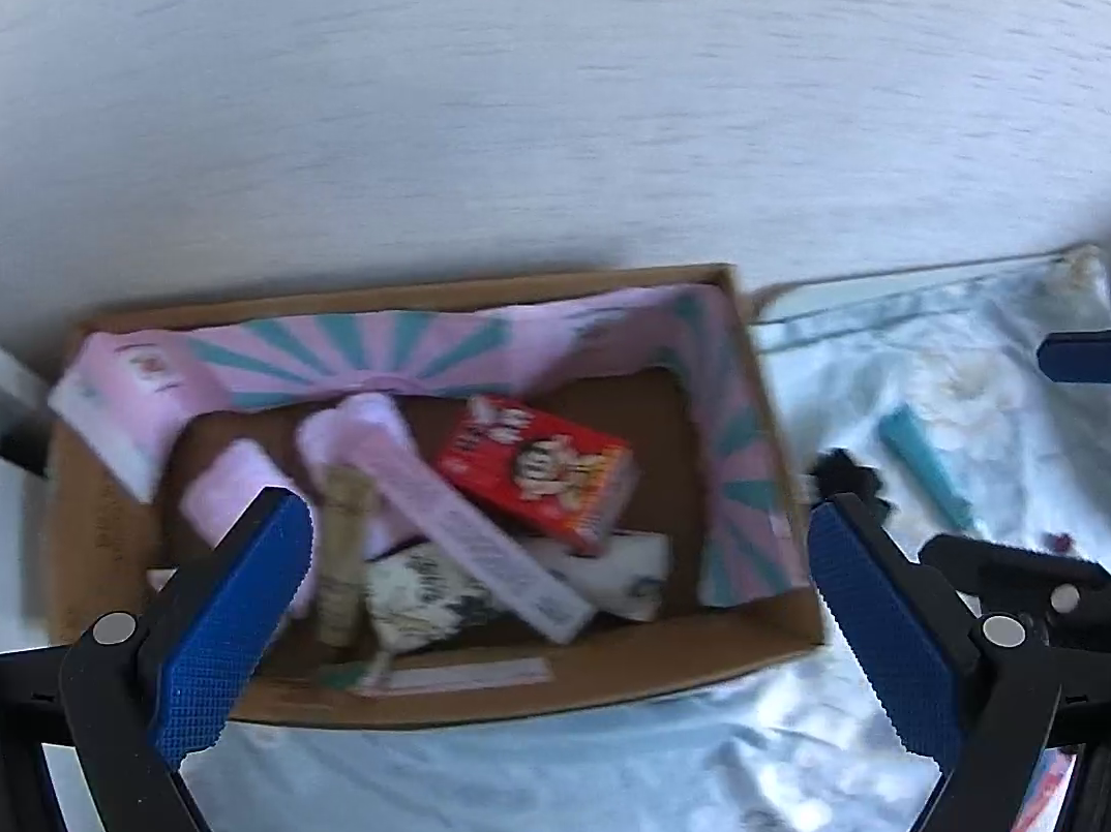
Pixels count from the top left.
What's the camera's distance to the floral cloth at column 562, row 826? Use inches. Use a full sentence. The floral cloth at column 562, row 826 sits 10.4 inches from the camera.
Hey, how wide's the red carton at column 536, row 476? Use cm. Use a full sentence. The breadth of the red carton at column 536, row 476 is about 5.5 centimeters.
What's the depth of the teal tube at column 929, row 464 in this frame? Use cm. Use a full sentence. Looking through the camera, the teal tube at column 929, row 464 is about 35.9 centimeters away.
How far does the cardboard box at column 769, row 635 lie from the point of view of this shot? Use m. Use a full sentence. From where the picture was taken, the cardboard box at column 769, row 635 is about 0.257 meters away.
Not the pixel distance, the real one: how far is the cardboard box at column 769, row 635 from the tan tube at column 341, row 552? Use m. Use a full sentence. The 3D distance between the cardboard box at column 769, row 635 and the tan tube at column 341, row 552 comes to 0.212 meters.
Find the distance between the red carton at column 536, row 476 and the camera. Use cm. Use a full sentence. Along the camera's viewing axis, the red carton at column 536, row 476 is 30.3 centimeters out.
